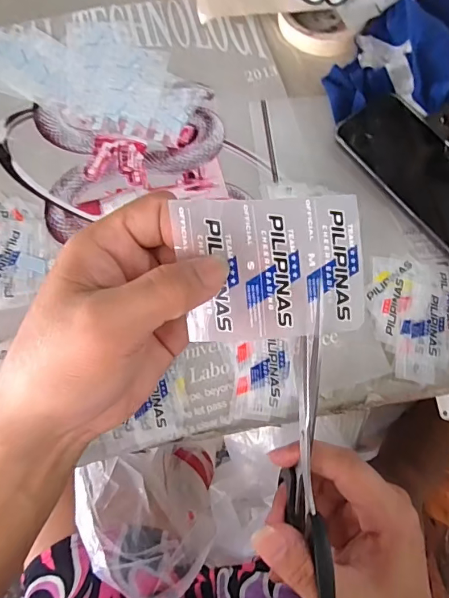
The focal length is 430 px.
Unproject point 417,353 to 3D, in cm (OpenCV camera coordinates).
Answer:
(15.6, 4.6, 32.4)

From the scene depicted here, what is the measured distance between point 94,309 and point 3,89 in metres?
0.40

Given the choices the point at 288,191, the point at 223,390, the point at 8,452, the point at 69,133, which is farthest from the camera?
the point at 69,133

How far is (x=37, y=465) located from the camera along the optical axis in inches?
8.44

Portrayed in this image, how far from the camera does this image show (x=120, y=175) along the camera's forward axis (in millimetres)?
423

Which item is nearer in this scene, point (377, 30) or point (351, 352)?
point (351, 352)

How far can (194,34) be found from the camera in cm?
48.5

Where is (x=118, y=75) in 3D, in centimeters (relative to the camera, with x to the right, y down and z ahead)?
(-10.1, -22.2, 46.8)

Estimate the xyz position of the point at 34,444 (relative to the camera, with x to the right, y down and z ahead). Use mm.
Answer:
(-83, 67, 201)

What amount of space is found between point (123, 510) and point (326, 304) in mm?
442

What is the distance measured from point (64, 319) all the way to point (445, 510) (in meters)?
1.10

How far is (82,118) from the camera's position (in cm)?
45.3

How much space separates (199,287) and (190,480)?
2.107 ft

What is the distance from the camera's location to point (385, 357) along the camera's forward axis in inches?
12.81

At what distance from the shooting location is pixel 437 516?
0.94m

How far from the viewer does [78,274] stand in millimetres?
193

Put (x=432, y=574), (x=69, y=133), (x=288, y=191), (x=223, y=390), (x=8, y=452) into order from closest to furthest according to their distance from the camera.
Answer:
(x=8, y=452), (x=223, y=390), (x=288, y=191), (x=69, y=133), (x=432, y=574)

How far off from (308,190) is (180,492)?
56.1 cm

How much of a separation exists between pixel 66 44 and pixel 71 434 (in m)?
0.44

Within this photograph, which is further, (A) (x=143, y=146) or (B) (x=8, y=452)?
(A) (x=143, y=146)

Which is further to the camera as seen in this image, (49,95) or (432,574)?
(432,574)

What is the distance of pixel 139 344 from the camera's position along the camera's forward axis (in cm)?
18.1

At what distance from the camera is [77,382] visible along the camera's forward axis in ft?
0.58
